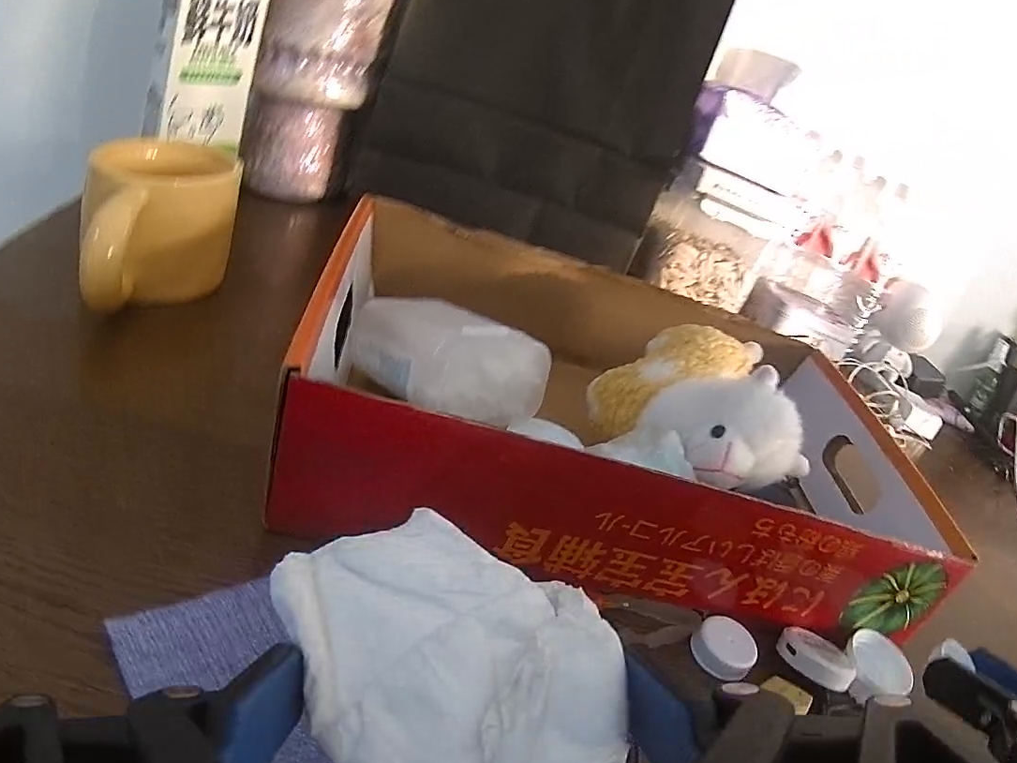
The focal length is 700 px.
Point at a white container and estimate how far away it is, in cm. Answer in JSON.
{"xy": [215, 6], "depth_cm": 41.2}
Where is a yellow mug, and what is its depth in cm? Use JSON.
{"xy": [157, 201], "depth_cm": 32.5}
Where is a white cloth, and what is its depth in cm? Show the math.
Position in the image: (465, 691)
Opposite edges: (307, 671), (625, 692)
Size in pixels = √((625 − 307)² + (692 − 671)²) = 319 px
Physical size ≈ 6.2 cm
Distance from the camera = focal length × physical size / size in pixels = 700 × 6.2 / 319 = 13.6 cm
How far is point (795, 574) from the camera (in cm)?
27.3
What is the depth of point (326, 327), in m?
0.266
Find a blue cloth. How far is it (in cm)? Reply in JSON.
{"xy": [204, 640], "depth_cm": 20.7}
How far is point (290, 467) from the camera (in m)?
0.239
